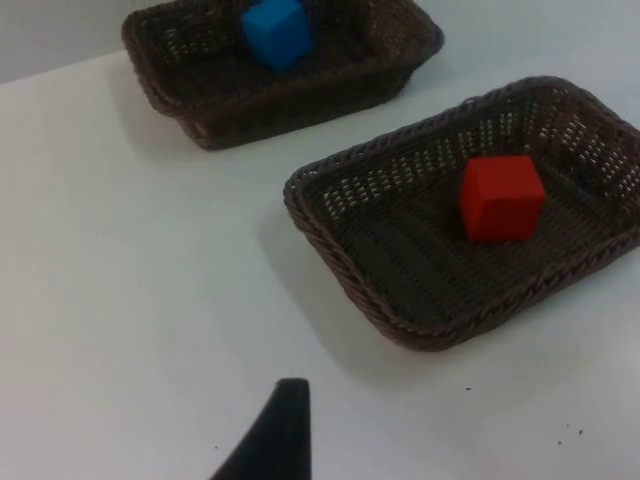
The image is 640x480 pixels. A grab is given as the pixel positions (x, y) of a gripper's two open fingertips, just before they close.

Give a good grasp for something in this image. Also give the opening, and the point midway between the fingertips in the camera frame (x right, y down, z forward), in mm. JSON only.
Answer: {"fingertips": [[441, 202], [552, 204]], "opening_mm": 90, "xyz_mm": [142, -39, 506]}

